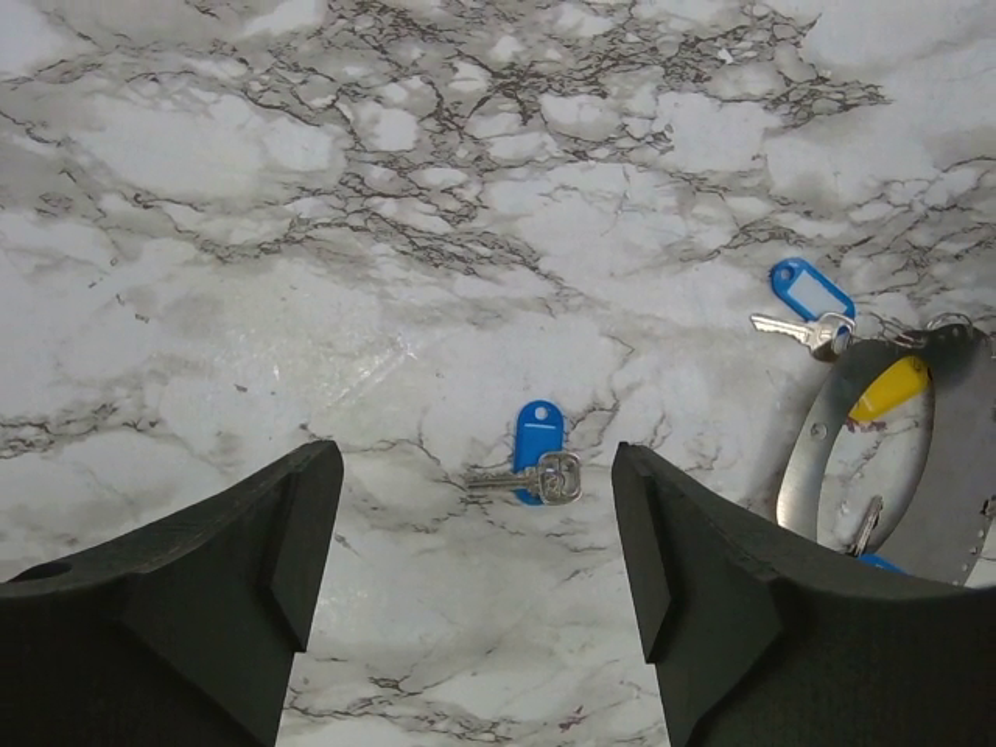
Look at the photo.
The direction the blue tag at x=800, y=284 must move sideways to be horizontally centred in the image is left.
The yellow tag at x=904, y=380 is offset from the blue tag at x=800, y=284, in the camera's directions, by 5.3 cm to the right, 4.8 cm down and 0.1 cm back.
